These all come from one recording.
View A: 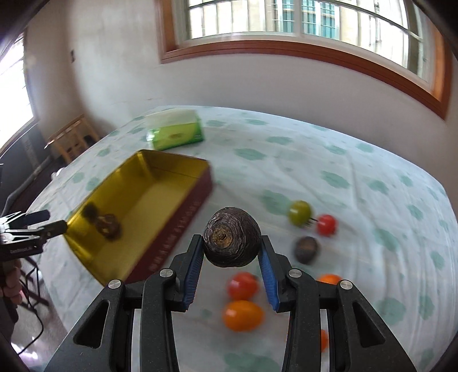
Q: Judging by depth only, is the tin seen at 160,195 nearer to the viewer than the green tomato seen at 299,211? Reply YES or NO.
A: NO
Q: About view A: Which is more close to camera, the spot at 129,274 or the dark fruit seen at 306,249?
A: the spot at 129,274
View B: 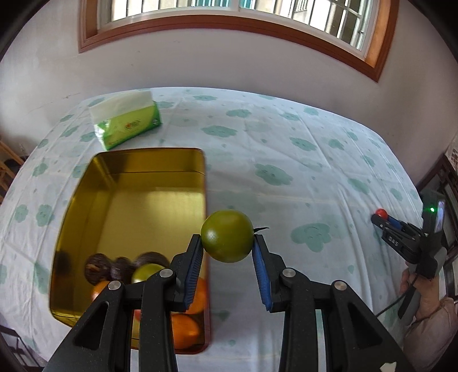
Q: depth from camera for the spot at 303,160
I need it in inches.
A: approximately 12.9 inches
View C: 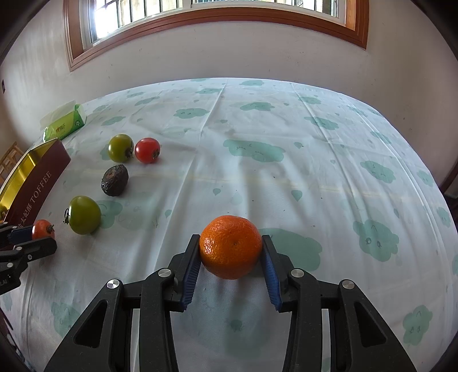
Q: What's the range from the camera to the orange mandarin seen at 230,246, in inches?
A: approximately 3.7 inches
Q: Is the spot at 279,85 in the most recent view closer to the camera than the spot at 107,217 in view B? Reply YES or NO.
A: NO
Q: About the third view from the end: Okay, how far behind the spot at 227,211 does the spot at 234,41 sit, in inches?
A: approximately 18.0 inches
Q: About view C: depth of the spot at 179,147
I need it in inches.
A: approximately 8.3 inches
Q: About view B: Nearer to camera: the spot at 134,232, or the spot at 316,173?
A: the spot at 134,232
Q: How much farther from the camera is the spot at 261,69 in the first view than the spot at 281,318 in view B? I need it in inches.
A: 18.8 inches
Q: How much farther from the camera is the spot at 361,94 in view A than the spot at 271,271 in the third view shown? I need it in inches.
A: 15.4 inches
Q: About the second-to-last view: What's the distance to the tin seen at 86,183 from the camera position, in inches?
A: approximately 7.4 inches
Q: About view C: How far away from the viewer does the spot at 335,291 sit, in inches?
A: approximately 2.5 inches
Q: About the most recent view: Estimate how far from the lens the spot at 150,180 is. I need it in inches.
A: approximately 6.8 inches
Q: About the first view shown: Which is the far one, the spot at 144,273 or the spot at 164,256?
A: the spot at 164,256
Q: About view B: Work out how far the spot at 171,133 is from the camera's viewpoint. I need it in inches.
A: approximately 13.2 inches
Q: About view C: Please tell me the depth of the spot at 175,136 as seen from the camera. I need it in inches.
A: approximately 9.0 inches
